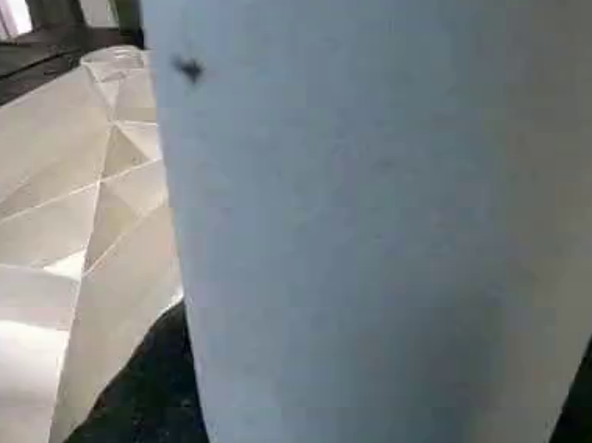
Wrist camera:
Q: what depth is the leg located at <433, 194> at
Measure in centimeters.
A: approx. 4.4 cm
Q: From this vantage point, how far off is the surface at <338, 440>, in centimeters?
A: approx. 5.7 cm
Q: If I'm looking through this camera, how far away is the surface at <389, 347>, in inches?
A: approx. 2.0 in
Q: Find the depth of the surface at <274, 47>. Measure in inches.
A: approx. 1.7 in
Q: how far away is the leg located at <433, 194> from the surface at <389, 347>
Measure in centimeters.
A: approx. 1.4 cm
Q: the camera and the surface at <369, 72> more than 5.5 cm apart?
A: no
